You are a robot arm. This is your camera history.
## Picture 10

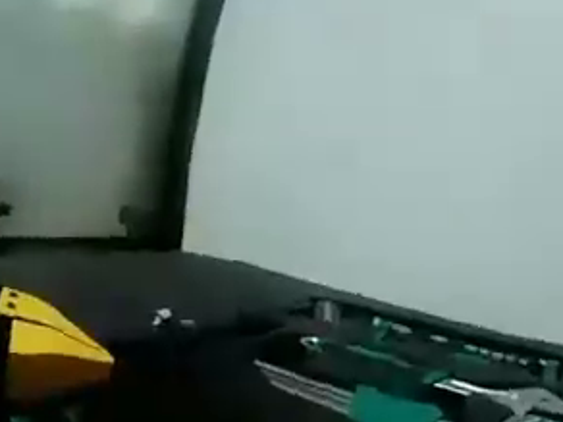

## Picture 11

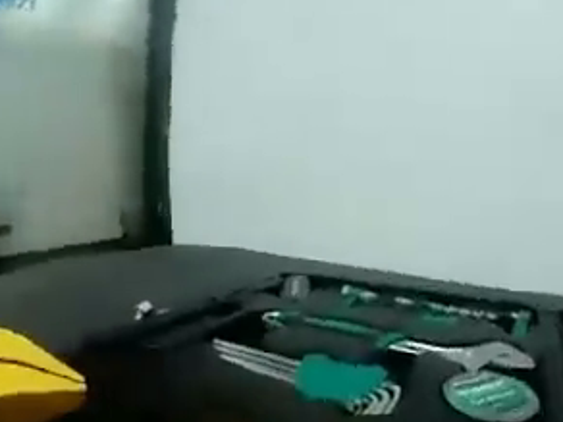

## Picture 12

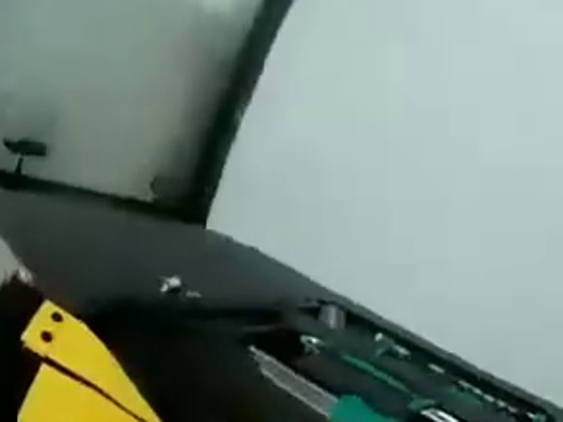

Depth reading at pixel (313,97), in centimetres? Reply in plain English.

Close to 80.2 cm.

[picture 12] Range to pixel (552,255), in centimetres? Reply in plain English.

Approximately 49.0 cm.

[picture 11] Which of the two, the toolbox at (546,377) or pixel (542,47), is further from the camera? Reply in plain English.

Pixel (542,47) is further.

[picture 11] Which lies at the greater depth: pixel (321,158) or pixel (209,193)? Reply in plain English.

Pixel (209,193) is further.

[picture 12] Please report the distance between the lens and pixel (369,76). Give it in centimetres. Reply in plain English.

Pixel (369,76) sits about 73.2 cm away.

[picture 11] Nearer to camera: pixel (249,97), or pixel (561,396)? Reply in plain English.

Closer: pixel (561,396)

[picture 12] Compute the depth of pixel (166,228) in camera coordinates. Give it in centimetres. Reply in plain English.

68.9 cm.

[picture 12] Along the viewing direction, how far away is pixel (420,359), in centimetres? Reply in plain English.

33.8 cm, roughly.

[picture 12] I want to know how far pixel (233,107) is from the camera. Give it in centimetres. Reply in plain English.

Its depth is about 90.1 cm.

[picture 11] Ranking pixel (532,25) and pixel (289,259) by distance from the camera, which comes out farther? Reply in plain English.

Pixel (289,259) is the more distant one.

